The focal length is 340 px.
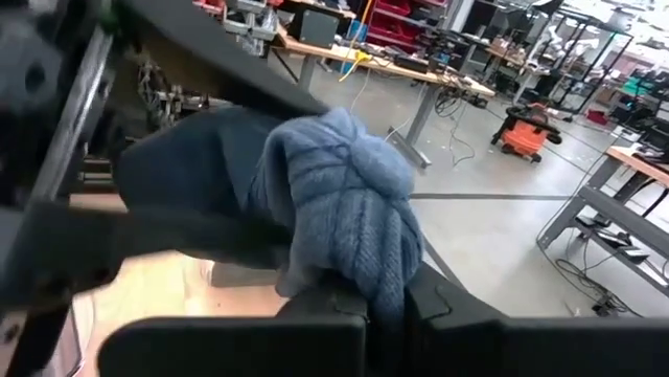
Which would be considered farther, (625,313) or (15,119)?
(625,313)

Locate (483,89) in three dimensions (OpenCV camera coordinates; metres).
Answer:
(1.179, -0.805, 2.676)

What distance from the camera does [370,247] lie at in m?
0.08

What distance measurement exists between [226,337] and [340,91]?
4.02 meters

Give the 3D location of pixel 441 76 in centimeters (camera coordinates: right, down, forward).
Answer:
(78.8, -84.5, 250.0)

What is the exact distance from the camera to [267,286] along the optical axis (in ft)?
1.52

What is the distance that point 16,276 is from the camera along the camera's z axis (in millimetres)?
78

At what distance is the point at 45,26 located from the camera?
0.09m

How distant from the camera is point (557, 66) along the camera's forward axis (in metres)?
5.28

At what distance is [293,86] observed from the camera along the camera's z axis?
0.398 ft

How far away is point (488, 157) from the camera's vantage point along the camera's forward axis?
3.67 metres

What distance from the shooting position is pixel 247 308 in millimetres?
428

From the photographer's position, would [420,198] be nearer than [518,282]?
No

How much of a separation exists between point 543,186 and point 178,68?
13.006ft

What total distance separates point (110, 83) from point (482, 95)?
310.0cm

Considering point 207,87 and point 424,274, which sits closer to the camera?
point 424,274

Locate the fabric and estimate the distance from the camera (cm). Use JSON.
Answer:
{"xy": [350, 214], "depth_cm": 8.6}

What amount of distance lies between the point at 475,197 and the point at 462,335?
299.1cm
